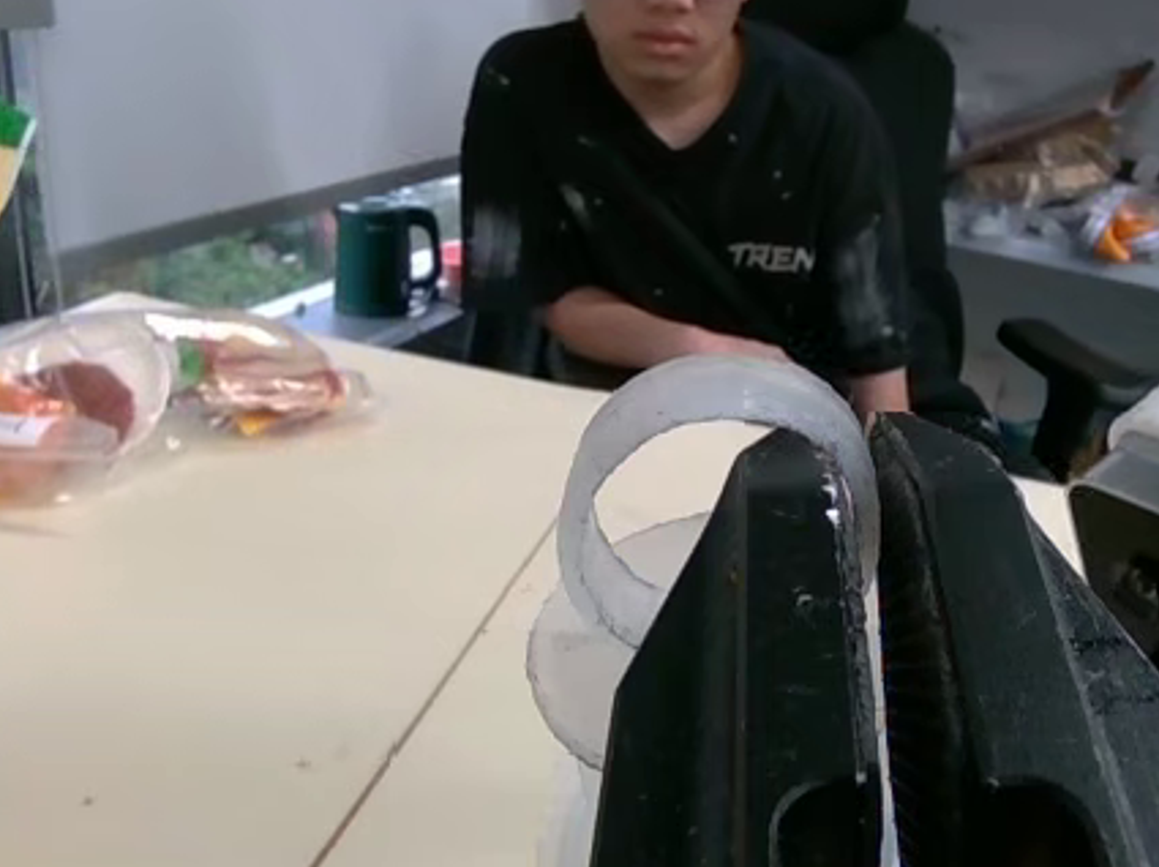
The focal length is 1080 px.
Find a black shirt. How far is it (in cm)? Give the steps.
Location: (759, 233)
Edges: (464, 203), (890, 203)
Size in pixels = 890 - 464 = 426 px
Actual size ≈ 39.6 cm
Distance from the camera = focal length × actual size / size in pixels = 1080 × 39.6 / 426 = 100.4 cm
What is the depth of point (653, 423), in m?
0.101
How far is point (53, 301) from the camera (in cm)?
89.0
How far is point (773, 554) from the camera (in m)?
0.073
